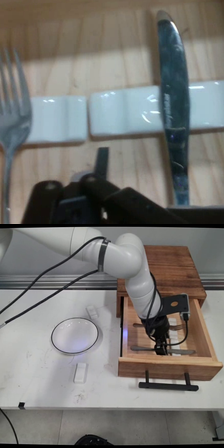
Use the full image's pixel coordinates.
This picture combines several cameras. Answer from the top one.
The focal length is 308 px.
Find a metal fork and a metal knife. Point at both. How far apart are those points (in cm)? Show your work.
Metal fork: at (10, 117), depth ~ 21.3 cm
Metal knife: at (173, 107), depth ~ 20.7 cm
Offset in the image plane ~ 11.1 cm
Depth offset = 21.3 - 20.7 = 0.6 cm
Total distance = sqrt(offset in the image plane**2 + depth offset**2) = sqrt(11.1**2 + 0.6**2) = 11.1 cm
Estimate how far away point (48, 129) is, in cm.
21.4
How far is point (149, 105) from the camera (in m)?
0.213
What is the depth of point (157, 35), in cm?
22.5
